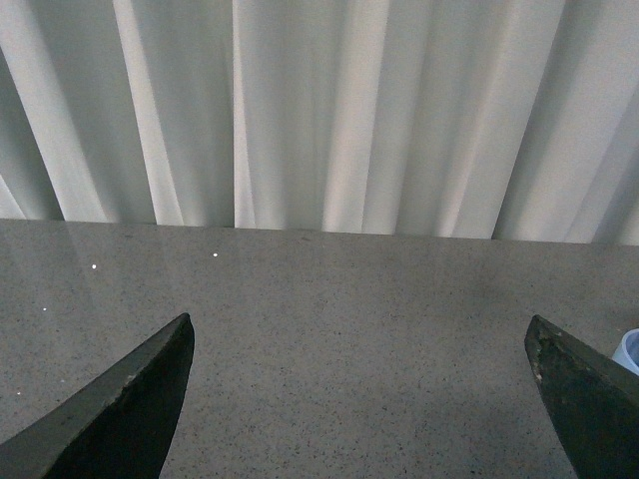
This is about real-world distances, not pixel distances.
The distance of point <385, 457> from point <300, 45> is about 50.4 cm.
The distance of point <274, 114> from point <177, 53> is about 15.0 cm.
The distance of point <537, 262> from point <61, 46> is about 75.8 cm.
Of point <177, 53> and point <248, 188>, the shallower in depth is point <177, 53>.
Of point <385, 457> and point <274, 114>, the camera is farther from point <274, 114>.
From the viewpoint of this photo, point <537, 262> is 62.4 cm away.
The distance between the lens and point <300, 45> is 54.0 cm.
